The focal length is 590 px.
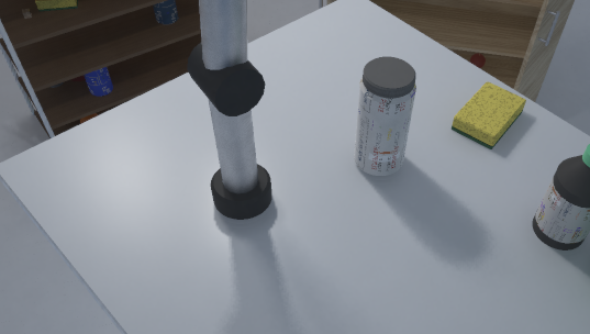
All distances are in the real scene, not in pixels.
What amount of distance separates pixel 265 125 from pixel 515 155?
14.00 inches

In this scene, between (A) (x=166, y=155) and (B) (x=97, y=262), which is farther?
(A) (x=166, y=155)

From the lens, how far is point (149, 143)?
824 mm

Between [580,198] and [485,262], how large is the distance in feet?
0.437

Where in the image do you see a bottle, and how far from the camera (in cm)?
(575,198), 62.4 cm

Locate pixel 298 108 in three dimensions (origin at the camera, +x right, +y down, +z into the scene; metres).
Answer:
(0.006, -0.086, 0.869)

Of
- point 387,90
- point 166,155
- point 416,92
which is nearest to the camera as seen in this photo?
point 387,90

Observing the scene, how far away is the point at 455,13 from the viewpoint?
7.558 feet

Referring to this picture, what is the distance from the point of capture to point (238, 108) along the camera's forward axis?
0.606m

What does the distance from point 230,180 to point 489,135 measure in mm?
361

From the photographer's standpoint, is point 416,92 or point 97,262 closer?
point 97,262

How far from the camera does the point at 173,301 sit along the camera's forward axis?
0.658 m

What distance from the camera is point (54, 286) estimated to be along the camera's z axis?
176.7 cm

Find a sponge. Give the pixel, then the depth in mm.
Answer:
(488, 114), 817 mm

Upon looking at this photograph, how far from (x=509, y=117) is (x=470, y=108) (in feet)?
0.183

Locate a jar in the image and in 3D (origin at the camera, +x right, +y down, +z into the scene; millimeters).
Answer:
(383, 114), at (105, -62, 690)

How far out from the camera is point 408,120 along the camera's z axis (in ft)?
2.338

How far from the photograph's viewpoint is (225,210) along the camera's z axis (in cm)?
72.1

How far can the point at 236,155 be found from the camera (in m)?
0.667

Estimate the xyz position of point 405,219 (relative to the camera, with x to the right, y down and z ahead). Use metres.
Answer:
(0.139, 0.065, 0.727)
